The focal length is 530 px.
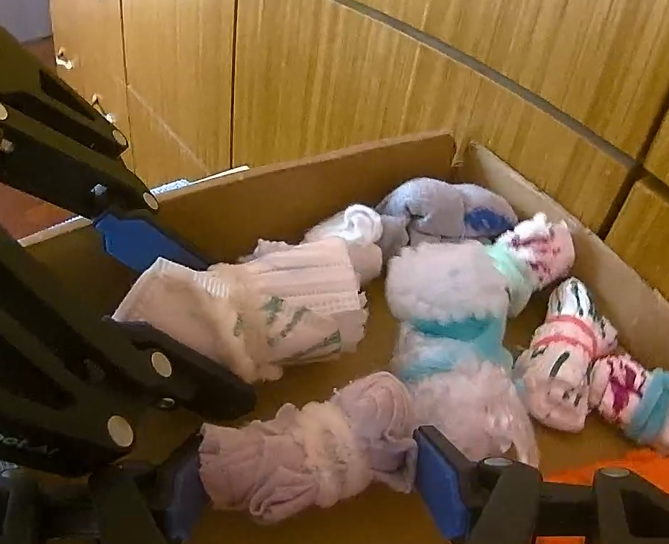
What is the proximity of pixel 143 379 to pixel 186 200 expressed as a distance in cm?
9.2

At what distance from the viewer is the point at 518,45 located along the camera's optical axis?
0.21 m

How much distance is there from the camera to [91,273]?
0.17 metres

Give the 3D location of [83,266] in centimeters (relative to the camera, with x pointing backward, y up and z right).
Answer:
(-17.0, 0.3, -8.6)

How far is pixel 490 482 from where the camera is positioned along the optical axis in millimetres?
94

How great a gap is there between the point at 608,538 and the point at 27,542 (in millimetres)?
83

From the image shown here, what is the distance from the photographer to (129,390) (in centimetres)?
11.1

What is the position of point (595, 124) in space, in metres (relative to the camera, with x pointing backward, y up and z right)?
(-0.194, 0.062, 0.106)

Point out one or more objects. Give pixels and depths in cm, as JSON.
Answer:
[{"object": "pale lilac sock roll", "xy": [312, 452], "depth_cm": 11.8}]

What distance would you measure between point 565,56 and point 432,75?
0.08 meters

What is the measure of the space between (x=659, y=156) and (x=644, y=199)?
19 mm

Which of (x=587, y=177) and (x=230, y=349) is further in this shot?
(x=587, y=177)

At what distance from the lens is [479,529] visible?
7.0 centimetres

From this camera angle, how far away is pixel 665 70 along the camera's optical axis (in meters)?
0.16

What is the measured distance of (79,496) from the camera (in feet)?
0.27

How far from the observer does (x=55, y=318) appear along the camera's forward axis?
0.10m
